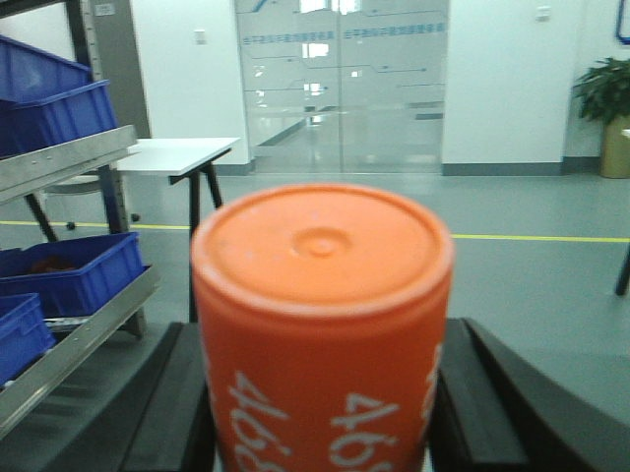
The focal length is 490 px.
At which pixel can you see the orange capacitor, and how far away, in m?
(324, 315), 0.068 m

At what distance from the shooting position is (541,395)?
3.44 inches

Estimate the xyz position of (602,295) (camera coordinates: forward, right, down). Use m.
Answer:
(2.235, 1.304, 0.346)

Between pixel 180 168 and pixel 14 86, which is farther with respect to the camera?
pixel 180 168

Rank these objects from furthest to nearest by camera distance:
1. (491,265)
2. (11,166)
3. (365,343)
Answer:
(491,265)
(11,166)
(365,343)

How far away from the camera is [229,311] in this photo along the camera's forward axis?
0.072m

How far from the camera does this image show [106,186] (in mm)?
1870

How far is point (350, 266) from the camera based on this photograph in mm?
76

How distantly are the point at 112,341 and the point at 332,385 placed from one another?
2.248m

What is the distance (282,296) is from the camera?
0.232ft

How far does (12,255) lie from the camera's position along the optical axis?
6.001 feet

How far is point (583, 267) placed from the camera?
2507 mm

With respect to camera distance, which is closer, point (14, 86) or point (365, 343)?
point (365, 343)

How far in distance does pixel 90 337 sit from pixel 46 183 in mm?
512

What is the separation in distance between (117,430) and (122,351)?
7.049 feet

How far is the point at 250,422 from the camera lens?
7.9 cm

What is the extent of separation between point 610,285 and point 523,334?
68.1 centimetres

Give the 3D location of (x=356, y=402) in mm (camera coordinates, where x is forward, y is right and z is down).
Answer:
(74, 6, 28)
